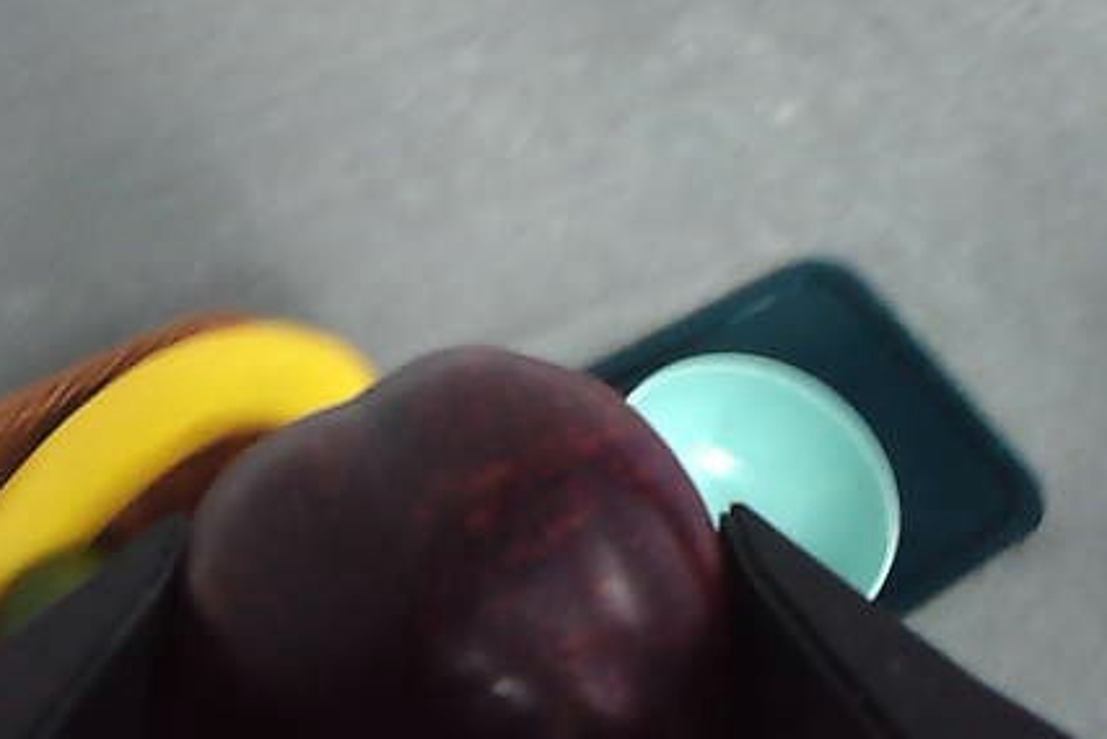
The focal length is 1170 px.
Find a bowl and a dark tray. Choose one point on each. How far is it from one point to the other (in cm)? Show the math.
Bowl: at (763, 436), depth ≈ 51.9 cm
Dark tray: at (970, 496), depth ≈ 54.3 cm
Gap across the image ≈ 10.5 cm
Depth gap = 54.3 − 51.9 = 2.4 cm
Distance = √(gap across the image² + depth gap²) = √(10.5² + 2.4²) = 10.8 cm
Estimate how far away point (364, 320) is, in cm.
56.9
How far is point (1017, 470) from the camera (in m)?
0.550
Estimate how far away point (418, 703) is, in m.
0.089
